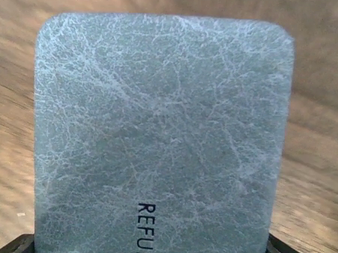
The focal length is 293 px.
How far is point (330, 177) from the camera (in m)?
0.134
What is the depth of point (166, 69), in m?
0.070
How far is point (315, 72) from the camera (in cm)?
13.0
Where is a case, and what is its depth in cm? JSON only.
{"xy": [159, 167], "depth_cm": 7.5}
